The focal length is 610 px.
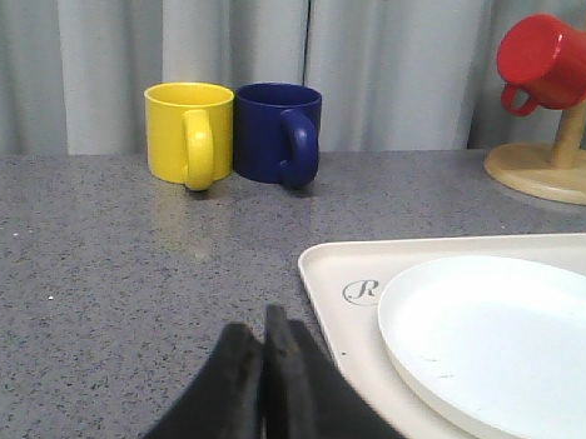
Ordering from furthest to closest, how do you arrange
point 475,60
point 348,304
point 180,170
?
point 475,60
point 180,170
point 348,304

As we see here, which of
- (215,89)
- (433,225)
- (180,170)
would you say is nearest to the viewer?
(433,225)

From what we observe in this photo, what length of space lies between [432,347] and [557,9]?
473mm

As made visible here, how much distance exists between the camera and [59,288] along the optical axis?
0.429m

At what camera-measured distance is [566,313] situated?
43.5 cm

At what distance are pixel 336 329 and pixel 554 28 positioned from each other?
346mm

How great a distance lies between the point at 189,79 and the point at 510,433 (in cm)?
47.9

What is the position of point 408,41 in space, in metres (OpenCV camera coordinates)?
(0.126, -0.194, 0.683)

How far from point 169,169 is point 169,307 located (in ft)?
0.728

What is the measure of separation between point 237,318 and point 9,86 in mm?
407

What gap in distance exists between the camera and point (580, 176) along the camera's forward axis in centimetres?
65.7

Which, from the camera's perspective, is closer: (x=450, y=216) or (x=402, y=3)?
(x=450, y=216)

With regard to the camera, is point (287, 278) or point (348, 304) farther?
point (287, 278)

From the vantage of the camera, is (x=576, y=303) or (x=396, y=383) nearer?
(x=396, y=383)

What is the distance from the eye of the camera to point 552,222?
58.3 cm

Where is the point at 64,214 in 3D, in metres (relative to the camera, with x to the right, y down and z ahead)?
(-0.202, -0.004, 0.534)

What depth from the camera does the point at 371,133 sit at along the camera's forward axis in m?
0.735

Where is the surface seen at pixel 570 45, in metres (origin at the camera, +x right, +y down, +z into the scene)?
(0.241, -0.151, 0.553)

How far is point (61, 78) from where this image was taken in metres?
0.642

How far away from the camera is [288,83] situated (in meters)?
0.672

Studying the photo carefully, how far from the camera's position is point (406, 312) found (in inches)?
16.48

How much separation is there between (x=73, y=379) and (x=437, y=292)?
0.252 m

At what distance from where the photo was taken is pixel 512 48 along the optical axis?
584mm
